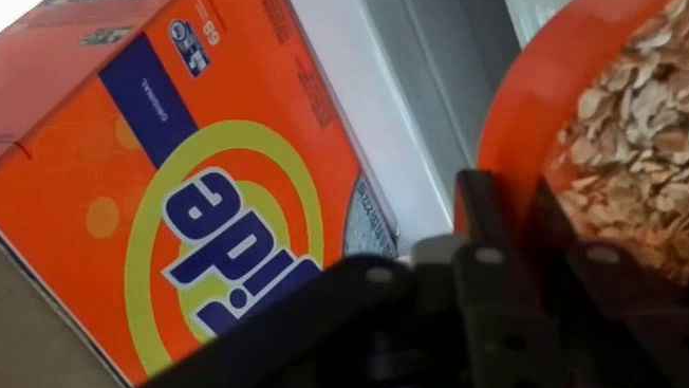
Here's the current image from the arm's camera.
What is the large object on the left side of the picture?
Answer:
A Tide detergent box
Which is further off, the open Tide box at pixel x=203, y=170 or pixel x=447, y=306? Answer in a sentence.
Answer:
The more distant is the open Tide box at pixel x=203, y=170.
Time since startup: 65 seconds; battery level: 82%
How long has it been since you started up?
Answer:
65 seconds
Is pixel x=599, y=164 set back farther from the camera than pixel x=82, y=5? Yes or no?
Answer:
no
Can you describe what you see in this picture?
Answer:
An orange Tide box appears tilted and upside down on the left, with black gripper fingers at the bottom and an orange-rimmed container of pale flakes on the right.
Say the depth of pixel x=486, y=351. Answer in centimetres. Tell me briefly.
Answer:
Roughly 9.7 cm from the viewpoint.
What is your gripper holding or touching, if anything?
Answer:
It seems to be the orange-rimmed container of flakes
